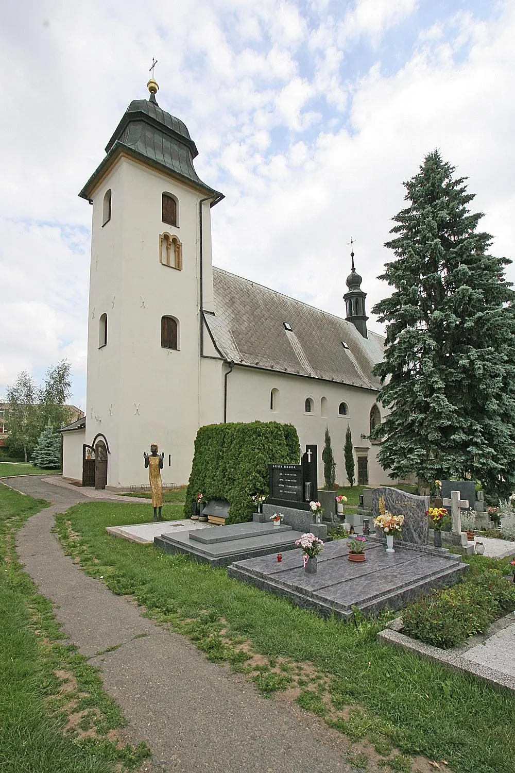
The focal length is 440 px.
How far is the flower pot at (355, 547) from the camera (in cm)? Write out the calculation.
Endpoints: (353, 532), (353, 562)
Actual size ~ 41.9 cm
Size in the image = 562 - 532 = 30 px
Distance from the camera = focal length * actual size / size in the image = 440 * 41.9 / 30 = 614.5 cm
